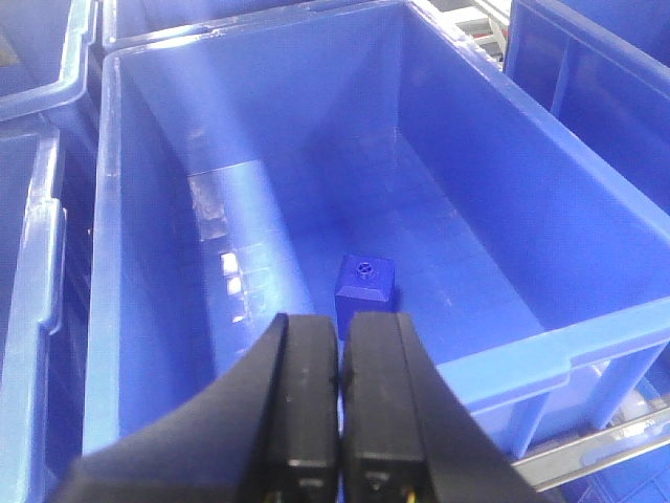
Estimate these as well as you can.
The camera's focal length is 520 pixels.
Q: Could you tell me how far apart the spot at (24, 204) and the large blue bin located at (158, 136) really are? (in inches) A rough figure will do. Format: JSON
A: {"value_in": 6}
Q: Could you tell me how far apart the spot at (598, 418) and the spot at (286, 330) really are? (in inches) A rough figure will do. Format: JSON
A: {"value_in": 13}
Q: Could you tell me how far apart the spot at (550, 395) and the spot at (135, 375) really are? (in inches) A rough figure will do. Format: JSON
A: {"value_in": 9}
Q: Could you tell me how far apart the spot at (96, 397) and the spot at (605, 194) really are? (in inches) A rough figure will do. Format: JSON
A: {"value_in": 13}
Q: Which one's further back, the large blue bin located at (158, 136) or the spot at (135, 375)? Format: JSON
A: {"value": "large blue bin located at (158, 136)"}
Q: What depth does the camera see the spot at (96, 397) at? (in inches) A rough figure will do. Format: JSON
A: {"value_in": 10}
